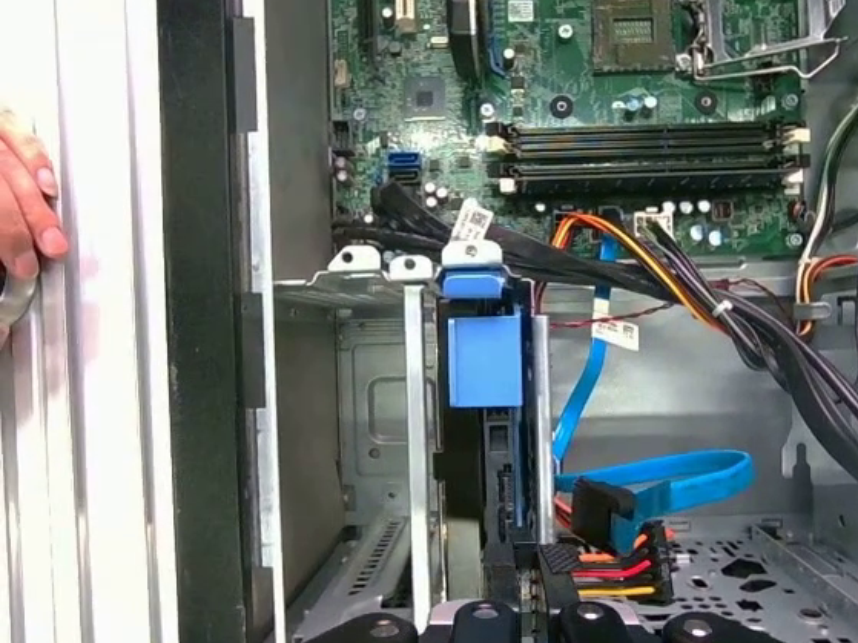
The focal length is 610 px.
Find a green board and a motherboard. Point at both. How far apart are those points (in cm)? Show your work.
Green board: at (541, 0), depth ≈ 31.8 cm
Motherboard: at (530, 89), depth ≈ 31.8 cm
Offset across the image ≈ 4.8 cm
Depth offset = 31.8 - 31.8 = 0.0 cm
Straight-line distance = sqrt(offset across the image^2 + depth offset^2) = sqrt(4.8^2 + 0.0^2) = 4.8 cm
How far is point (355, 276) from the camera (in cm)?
18.7
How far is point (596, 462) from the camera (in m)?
0.34
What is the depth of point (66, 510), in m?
0.34
